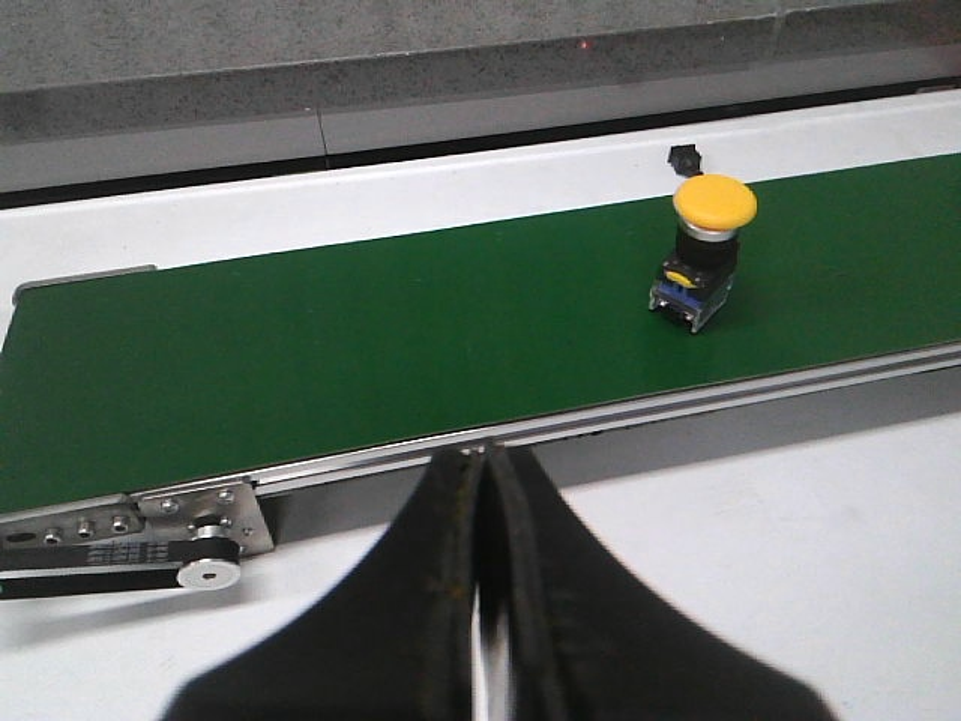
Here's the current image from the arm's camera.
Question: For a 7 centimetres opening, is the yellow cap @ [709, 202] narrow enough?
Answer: Yes.

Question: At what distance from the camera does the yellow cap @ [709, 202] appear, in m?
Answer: ~0.342 metres.

